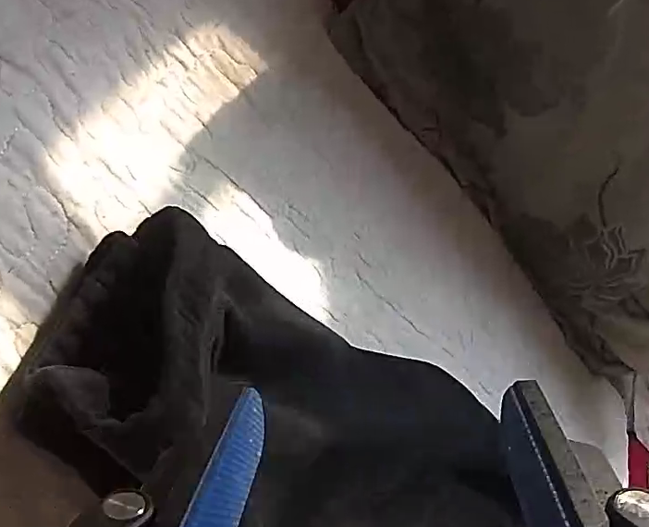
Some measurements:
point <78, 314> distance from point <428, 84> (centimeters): 36
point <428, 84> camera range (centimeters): 45
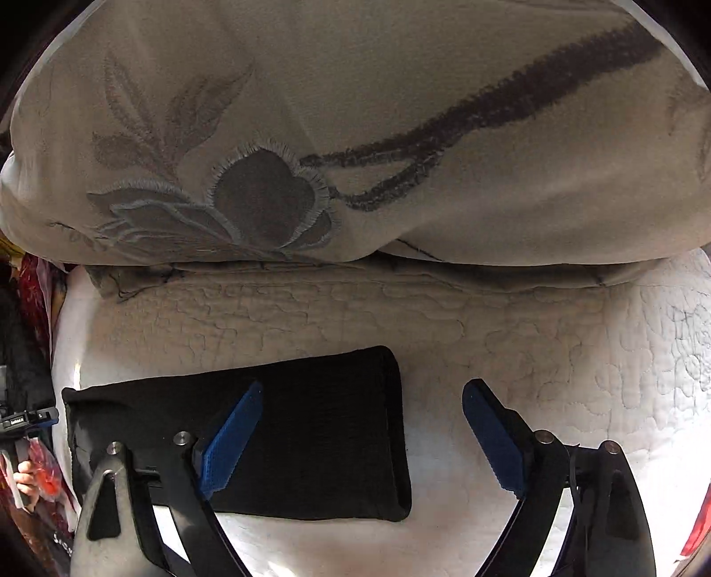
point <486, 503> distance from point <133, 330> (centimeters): 35
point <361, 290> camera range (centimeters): 17
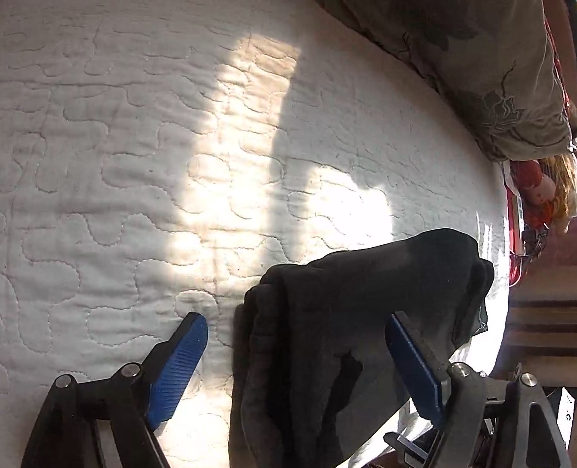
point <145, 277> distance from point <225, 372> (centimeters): 6
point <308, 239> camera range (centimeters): 15
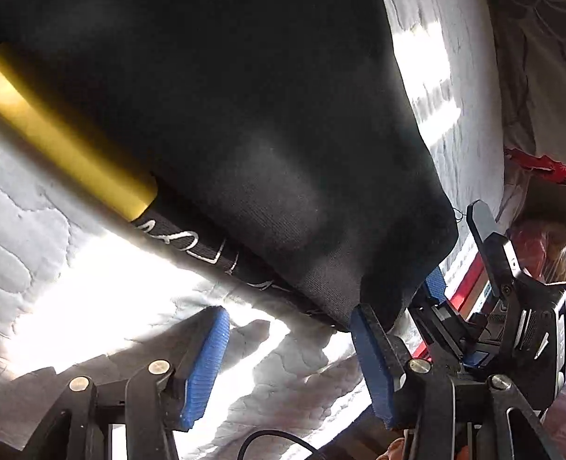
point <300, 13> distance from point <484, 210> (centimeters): 13
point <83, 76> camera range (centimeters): 5
